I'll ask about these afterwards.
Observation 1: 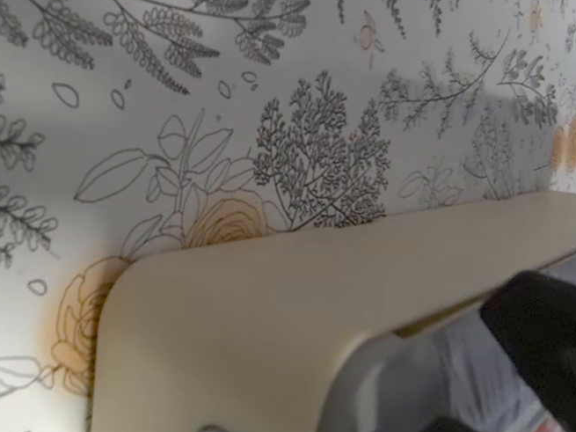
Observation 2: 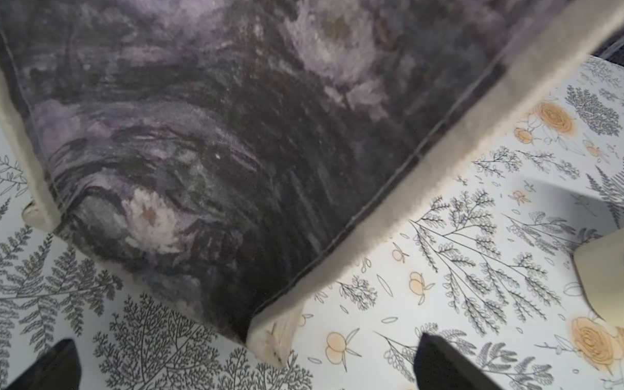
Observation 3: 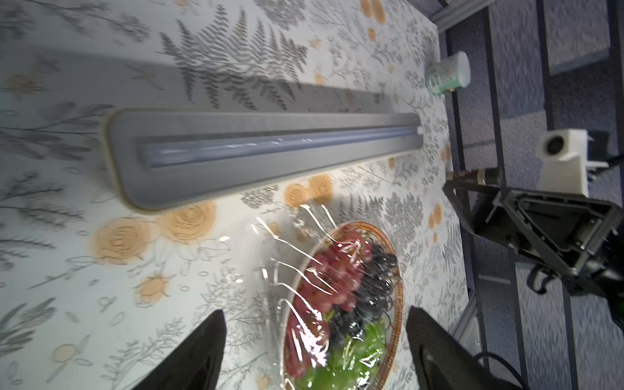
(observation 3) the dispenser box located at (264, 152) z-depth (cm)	15.4
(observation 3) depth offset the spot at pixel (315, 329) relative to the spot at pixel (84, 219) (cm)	5.4
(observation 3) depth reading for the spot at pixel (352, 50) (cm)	32.5
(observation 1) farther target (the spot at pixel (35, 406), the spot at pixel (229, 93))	spot at pixel (229, 93)
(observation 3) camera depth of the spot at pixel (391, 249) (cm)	29.1
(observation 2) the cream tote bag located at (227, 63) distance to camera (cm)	12.0
